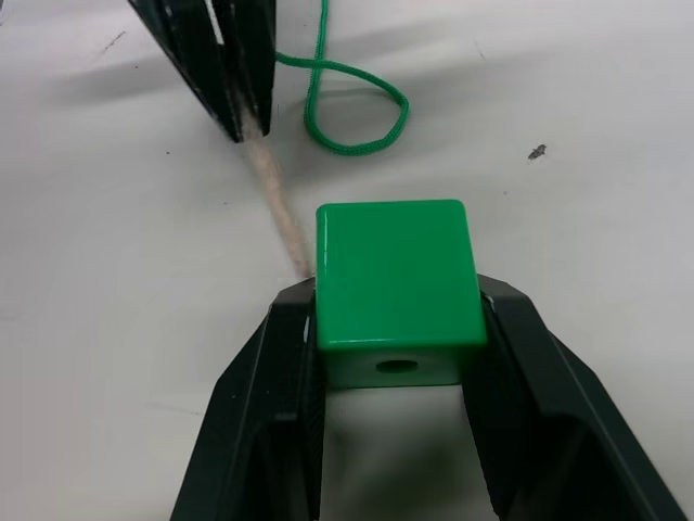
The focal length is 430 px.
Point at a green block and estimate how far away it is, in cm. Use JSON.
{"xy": [396, 277], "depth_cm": 6.9}
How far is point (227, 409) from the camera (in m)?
0.061
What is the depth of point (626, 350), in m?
0.092
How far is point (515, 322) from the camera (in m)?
0.070
